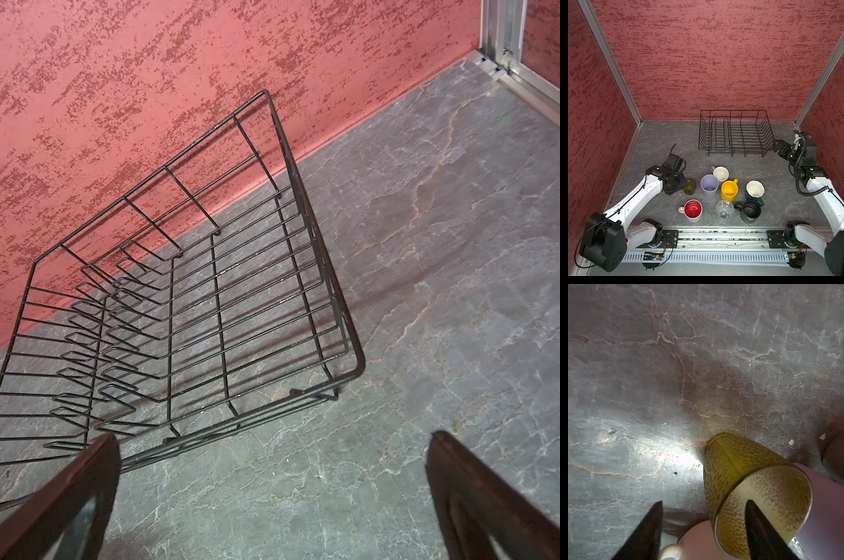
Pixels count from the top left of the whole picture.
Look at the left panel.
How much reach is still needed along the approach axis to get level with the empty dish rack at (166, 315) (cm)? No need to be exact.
33 cm
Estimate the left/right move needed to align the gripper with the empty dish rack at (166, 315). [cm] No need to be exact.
Left 15 cm
